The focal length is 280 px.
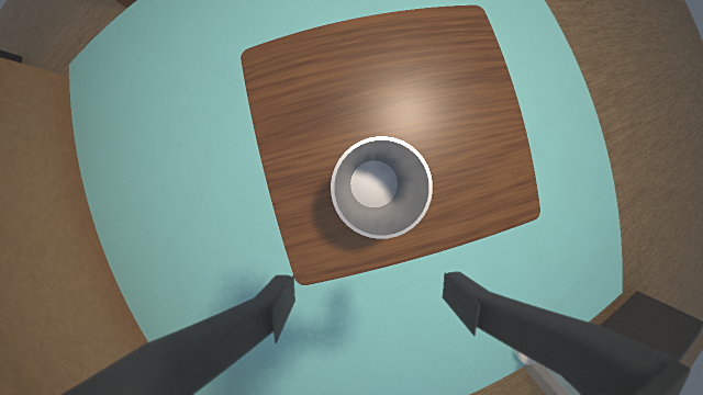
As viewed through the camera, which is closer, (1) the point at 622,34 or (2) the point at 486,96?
(2) the point at 486,96

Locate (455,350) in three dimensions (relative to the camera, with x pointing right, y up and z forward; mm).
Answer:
(153, -226, 349)

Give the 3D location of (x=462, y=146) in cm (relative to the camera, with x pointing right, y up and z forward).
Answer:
(13.9, 6.4, 32.5)

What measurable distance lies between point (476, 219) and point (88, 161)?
622 mm

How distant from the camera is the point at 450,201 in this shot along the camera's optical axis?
330 millimetres

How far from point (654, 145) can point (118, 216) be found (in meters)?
2.478

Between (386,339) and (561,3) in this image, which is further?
(561,3)

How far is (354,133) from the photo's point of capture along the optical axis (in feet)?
1.064

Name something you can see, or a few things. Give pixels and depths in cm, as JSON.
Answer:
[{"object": "cup", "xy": [381, 187], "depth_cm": 32.5}]

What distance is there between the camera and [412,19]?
12.24 inches

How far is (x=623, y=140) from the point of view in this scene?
1023 millimetres

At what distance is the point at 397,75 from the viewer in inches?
12.52

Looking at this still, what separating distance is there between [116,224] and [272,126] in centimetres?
31.0

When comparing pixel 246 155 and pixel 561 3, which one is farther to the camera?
pixel 561 3

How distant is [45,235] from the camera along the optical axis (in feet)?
0.825

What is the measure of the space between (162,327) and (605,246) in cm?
76.4

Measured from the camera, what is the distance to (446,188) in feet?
1.080

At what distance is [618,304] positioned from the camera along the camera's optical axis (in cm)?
110.6
